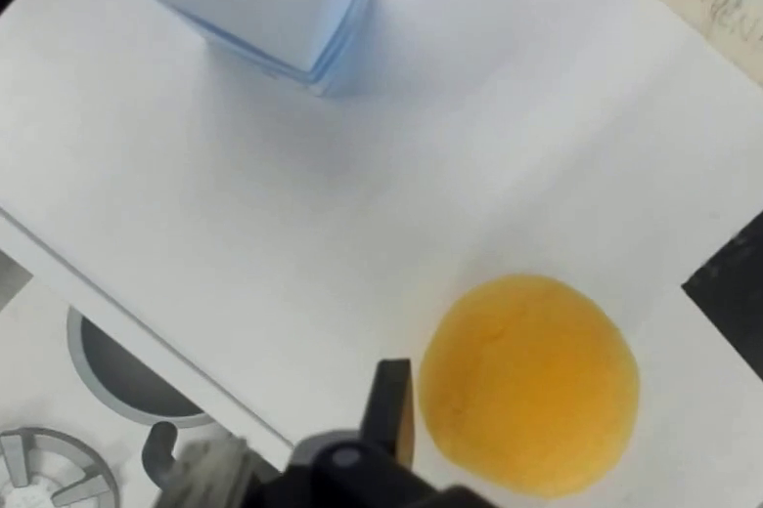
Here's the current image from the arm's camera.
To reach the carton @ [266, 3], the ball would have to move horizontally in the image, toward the left.
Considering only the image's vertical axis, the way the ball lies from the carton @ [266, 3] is down.
